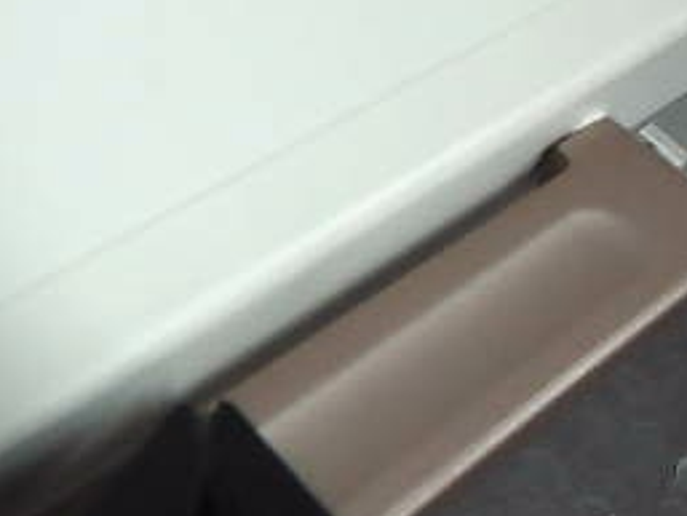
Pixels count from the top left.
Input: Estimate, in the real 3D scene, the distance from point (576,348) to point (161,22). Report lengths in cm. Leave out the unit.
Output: 6.4
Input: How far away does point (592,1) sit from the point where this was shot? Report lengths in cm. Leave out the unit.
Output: 17.0
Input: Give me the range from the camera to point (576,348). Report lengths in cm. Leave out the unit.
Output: 15.1
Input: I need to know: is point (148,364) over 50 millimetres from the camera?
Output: yes
